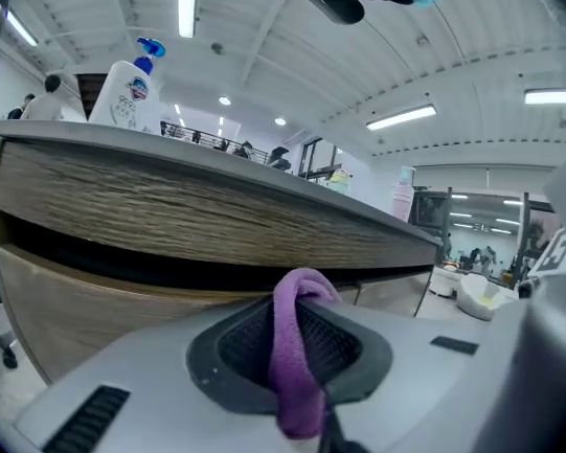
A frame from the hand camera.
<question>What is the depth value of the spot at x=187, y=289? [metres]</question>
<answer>0.103 metres or so.</answer>
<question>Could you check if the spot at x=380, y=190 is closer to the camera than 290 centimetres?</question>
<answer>no</answer>
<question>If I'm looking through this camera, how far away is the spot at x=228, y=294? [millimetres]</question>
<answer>Roughly 110 millimetres from the viewpoint.</answer>
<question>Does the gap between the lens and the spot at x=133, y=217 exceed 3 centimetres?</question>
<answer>yes</answer>
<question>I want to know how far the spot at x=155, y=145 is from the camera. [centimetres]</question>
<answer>Looks like 6.3 centimetres.</answer>
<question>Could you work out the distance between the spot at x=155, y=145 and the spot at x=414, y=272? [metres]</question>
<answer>roughly 0.423 metres</answer>
